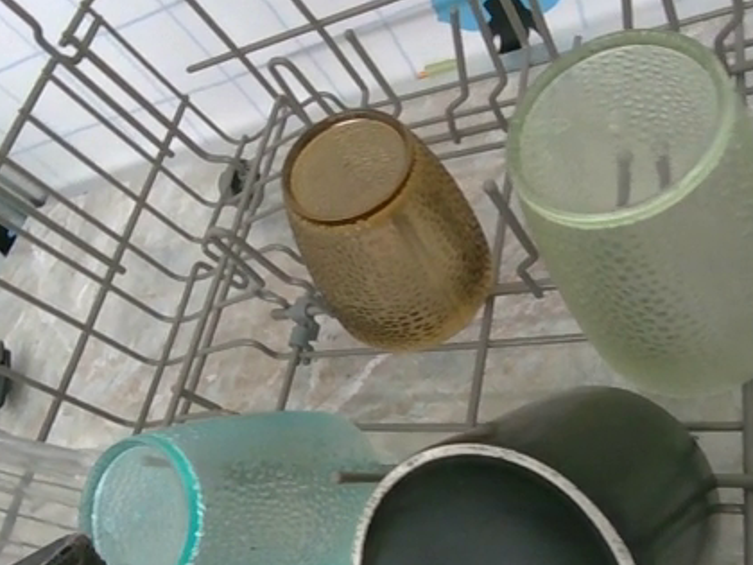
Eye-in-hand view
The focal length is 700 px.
(1) Please report the distance between the lens and the rack. Report lengths in m. A rough figure will do. Tell me briefly.
Solution: I'd say 0.42 m.
(2) Does a 0.13 m opening suffice to grasp the amber cup seen at (388, 230) across its width?
Solution: yes
(3) Compare the dark mug with the amber cup seen at (388, 230): which one is closer to the camera? Tell me briefly.
Solution: The dark mug, it seems.
(4) longest dimension the amber cup seen at (388, 230)
Report lengths in m. A rough figure will do. Tell me briefly.
Solution: Best guess, 0.09 m.
